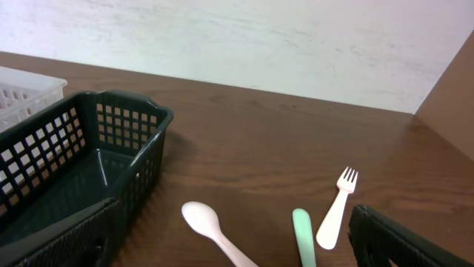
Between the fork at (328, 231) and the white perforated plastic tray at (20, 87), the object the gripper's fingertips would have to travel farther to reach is the white perforated plastic tray.
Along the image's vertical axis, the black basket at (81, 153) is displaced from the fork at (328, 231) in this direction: up.
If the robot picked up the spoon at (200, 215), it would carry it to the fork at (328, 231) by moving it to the right in the frame.
